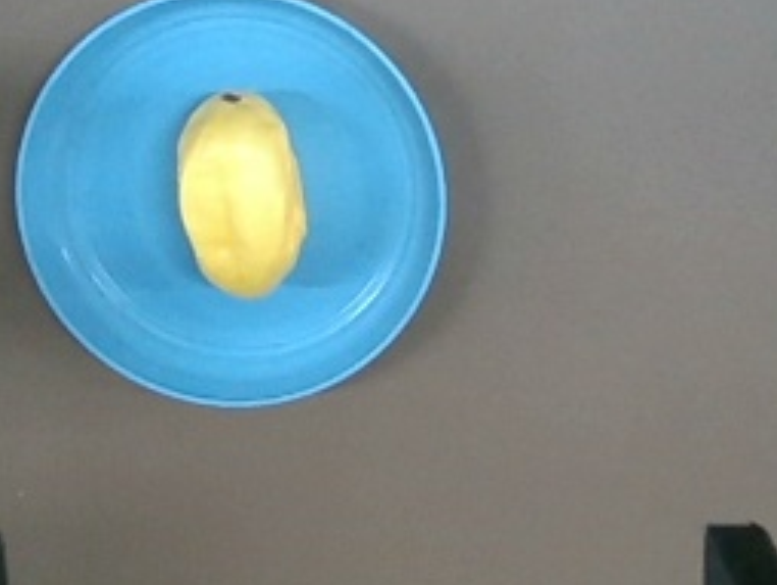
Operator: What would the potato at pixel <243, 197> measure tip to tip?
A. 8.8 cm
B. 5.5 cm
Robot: A.
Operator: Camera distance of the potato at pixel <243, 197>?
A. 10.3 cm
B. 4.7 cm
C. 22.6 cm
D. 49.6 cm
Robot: D.
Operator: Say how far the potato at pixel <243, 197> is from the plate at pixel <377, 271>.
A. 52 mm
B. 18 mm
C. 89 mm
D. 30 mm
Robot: C.
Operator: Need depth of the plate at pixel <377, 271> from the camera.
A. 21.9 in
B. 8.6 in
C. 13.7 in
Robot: A.
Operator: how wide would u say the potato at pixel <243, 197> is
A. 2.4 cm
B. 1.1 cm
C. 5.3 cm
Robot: C.
